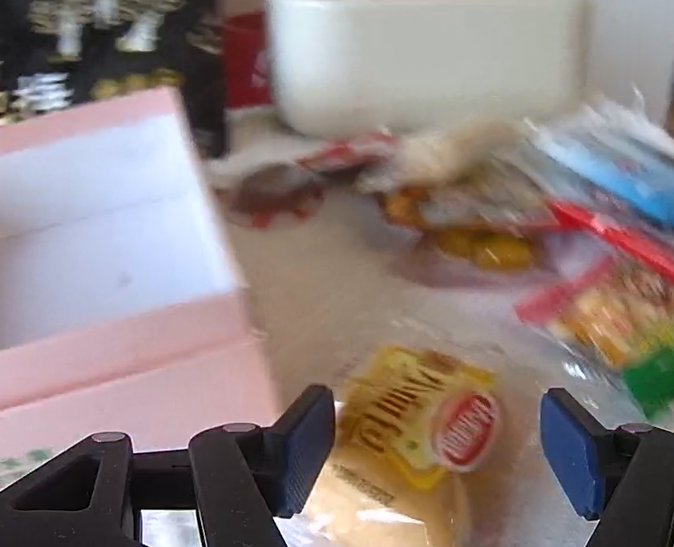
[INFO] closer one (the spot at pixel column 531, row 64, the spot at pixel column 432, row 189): the spot at pixel column 432, row 189
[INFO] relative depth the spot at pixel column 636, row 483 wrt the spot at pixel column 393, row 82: -30.1 cm
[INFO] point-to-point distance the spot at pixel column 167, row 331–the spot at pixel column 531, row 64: 33.1 cm
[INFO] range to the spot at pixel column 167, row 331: 15.8 cm
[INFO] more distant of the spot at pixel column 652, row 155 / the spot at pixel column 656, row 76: the spot at pixel column 656, row 76
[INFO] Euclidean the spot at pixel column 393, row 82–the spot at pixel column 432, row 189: 12.0 cm
